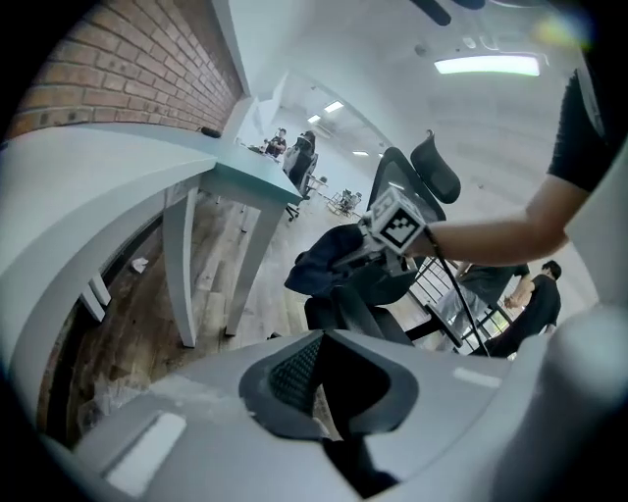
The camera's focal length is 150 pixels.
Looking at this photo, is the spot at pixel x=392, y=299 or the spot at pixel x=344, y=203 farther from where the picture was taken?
The spot at pixel x=344, y=203 is deeper.
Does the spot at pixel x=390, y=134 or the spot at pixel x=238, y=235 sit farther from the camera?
The spot at pixel x=390, y=134 is further away.
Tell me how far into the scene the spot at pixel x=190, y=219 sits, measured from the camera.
Estimated at 25 cm.
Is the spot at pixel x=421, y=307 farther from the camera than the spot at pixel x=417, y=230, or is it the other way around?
That's the spot at pixel x=421, y=307.
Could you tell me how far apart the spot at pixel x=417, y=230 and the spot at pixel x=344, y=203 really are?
It comes to 478 cm.
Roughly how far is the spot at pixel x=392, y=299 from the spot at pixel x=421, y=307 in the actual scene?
Best guess: 242 cm.
